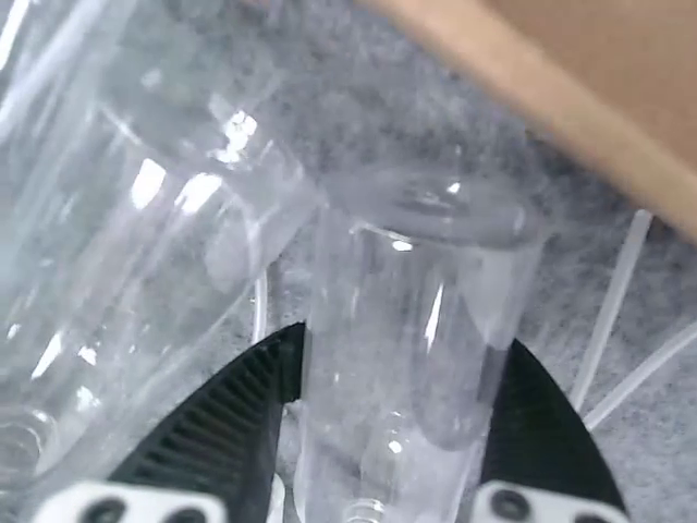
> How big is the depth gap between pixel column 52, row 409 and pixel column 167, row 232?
2.2 cm.
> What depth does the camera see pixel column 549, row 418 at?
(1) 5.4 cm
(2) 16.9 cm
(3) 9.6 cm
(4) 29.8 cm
3
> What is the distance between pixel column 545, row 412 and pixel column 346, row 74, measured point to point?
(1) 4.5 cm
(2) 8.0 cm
2
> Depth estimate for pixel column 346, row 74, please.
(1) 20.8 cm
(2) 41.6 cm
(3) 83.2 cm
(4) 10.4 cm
4
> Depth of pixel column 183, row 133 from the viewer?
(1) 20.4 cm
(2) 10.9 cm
2
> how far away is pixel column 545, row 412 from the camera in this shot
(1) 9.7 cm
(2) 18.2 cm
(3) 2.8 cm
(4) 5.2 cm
1
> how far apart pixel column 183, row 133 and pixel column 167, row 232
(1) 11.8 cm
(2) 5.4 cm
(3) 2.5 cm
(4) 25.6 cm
3
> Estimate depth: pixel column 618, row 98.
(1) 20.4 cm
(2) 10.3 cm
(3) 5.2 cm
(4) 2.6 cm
2
